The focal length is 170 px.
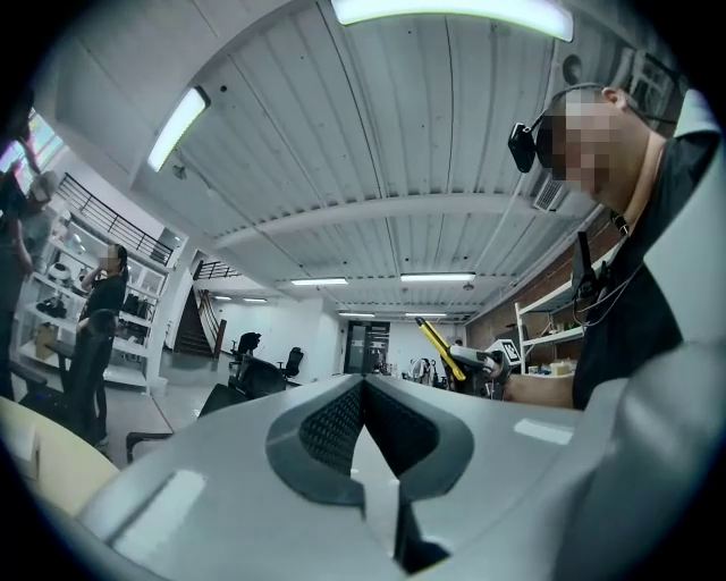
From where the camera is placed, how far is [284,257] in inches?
125.90

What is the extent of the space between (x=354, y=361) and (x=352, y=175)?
4.489 meters

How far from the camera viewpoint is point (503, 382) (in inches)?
10.58

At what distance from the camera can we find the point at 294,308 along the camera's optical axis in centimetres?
476.5

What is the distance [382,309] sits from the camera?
4.703 metres

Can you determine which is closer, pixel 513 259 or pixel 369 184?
pixel 369 184

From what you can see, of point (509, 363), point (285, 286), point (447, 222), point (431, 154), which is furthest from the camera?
point (285, 286)

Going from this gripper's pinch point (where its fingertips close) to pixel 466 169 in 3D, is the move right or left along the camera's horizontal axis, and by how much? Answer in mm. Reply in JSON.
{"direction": "right", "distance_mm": 981}

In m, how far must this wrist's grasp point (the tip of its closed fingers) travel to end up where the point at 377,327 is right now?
4.777

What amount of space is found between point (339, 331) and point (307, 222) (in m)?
3.615

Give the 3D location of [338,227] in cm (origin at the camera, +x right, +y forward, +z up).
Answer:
(-33.9, 233.4, 85.3)

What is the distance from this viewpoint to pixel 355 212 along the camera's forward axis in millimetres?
1843

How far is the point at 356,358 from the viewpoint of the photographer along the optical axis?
183.58 inches

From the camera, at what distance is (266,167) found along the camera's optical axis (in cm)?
144.2

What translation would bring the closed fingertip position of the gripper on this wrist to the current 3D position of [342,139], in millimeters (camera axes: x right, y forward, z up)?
(-185, 1088, 1335)

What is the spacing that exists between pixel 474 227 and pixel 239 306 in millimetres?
6517

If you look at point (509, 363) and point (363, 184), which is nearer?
point (509, 363)

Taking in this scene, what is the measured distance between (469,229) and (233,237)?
3675 mm

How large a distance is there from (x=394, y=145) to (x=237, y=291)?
18.041 ft

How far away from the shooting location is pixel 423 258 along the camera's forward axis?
281.3 cm

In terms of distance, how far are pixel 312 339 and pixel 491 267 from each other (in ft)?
14.916

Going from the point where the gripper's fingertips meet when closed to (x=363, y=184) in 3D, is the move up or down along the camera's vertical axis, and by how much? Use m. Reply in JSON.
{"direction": "up", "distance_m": 1.141}

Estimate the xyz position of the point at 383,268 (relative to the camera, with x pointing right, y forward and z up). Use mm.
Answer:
(418, 3325, 382)

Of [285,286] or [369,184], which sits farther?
[285,286]

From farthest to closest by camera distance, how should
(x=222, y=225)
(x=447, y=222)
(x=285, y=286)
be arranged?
(x=285, y=286) > (x=222, y=225) > (x=447, y=222)

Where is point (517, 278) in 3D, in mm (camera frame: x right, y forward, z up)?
(3043, 2690, 181)

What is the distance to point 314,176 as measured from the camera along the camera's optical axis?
62.16 inches
